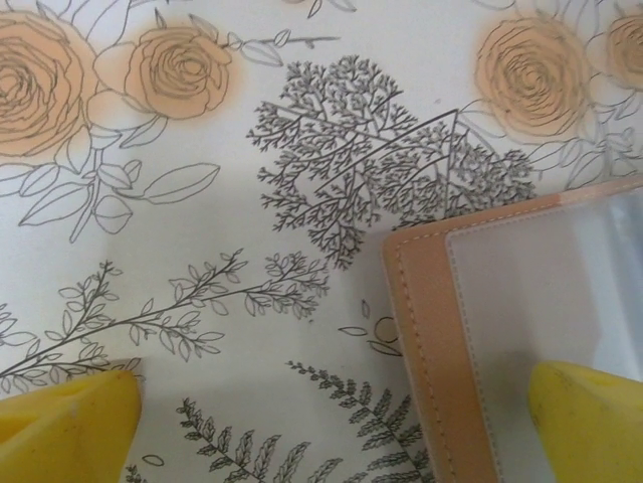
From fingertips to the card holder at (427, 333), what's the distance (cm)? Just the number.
2.8
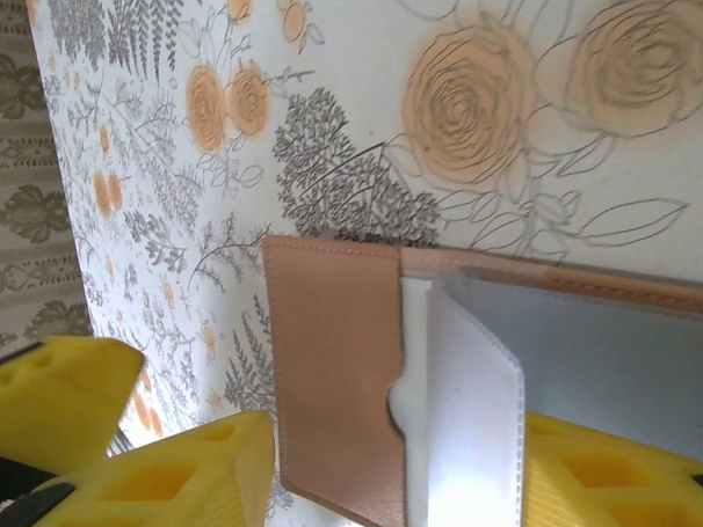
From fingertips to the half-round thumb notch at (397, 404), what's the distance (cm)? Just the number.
5.3
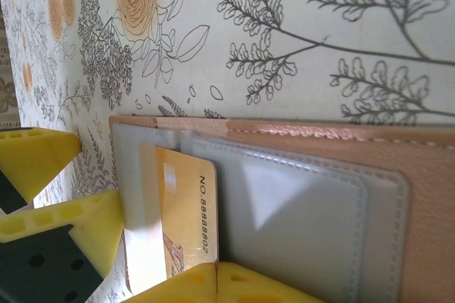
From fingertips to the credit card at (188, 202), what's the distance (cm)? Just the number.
2.7
